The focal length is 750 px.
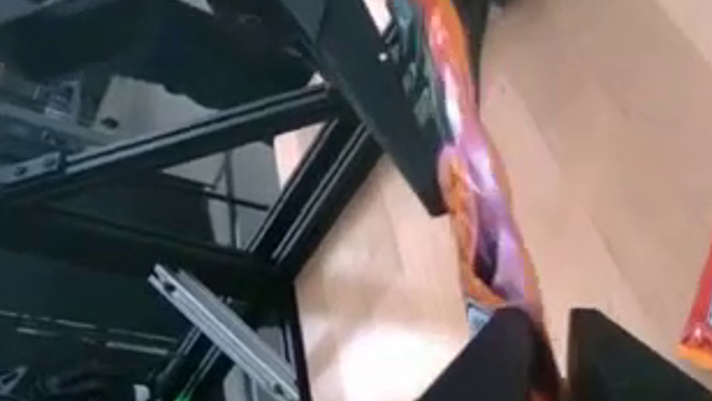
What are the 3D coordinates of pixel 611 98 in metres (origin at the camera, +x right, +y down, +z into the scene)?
(0.132, -0.053, 0.373)

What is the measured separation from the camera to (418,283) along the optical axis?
488mm

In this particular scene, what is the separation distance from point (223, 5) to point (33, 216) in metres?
0.45

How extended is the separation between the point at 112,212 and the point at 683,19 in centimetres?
43.2

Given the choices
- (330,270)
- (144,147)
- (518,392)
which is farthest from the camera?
(330,270)

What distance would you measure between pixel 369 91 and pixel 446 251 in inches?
13.58

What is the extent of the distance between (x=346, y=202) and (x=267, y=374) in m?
0.15

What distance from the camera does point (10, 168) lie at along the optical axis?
22.10 inches

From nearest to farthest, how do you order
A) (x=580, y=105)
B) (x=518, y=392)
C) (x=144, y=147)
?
1. (x=518, y=392)
2. (x=580, y=105)
3. (x=144, y=147)

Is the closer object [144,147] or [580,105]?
[580,105]

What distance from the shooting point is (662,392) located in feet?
0.23

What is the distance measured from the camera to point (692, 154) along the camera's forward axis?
0.32 metres

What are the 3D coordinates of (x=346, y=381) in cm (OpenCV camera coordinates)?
(-0.4, 12.8, 53.6)

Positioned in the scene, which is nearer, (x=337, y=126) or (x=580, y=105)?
(x=580, y=105)

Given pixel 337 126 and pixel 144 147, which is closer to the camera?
pixel 144 147

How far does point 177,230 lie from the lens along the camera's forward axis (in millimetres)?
628

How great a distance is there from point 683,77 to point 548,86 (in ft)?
0.33

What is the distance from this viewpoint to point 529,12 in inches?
18.09

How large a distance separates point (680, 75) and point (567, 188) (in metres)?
0.08

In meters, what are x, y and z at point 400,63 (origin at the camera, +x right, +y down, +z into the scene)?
(0.008, -0.024, 0.134)

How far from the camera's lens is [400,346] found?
487 mm

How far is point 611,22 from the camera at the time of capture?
0.39 meters

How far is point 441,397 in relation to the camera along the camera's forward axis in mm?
72
